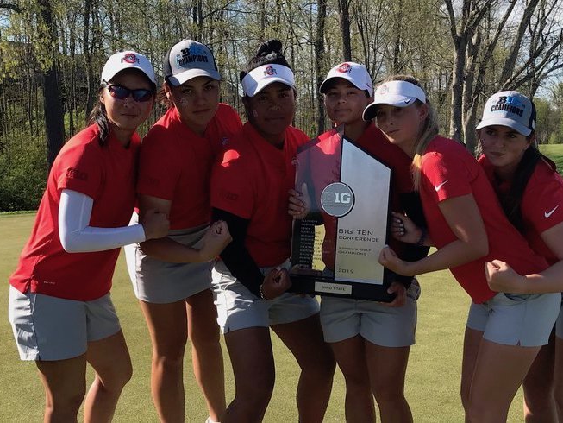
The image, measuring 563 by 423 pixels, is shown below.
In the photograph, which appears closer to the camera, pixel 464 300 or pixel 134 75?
pixel 134 75

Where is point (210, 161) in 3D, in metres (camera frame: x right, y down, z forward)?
(-0.37, -0.26, 2.89)

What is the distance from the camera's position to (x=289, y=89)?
270 centimetres

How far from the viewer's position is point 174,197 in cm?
282

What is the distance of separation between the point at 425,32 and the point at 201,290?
25.9 m

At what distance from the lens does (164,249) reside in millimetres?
2706

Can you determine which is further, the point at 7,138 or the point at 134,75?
the point at 7,138

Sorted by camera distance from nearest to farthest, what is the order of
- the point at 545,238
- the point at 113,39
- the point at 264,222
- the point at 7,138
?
the point at 545,238 → the point at 264,222 → the point at 113,39 → the point at 7,138

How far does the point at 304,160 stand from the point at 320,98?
61.2ft

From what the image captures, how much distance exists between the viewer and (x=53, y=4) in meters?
13.2

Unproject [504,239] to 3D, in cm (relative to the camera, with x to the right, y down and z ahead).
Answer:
(95, 12, 230)

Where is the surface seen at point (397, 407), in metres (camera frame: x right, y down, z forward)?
(0.53, 0.90, 2.51)

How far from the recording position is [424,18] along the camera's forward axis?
81.2 ft

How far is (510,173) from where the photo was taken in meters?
2.44

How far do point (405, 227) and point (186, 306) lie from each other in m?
1.51

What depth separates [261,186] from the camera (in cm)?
262

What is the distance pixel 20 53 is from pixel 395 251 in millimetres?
15424

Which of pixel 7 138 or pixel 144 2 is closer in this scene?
pixel 144 2

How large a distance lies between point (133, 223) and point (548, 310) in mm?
2246

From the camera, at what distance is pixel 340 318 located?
2608mm

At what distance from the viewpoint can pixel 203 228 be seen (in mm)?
2978

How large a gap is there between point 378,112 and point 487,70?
28842mm

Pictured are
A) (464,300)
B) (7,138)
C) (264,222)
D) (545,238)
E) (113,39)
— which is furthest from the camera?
(7,138)
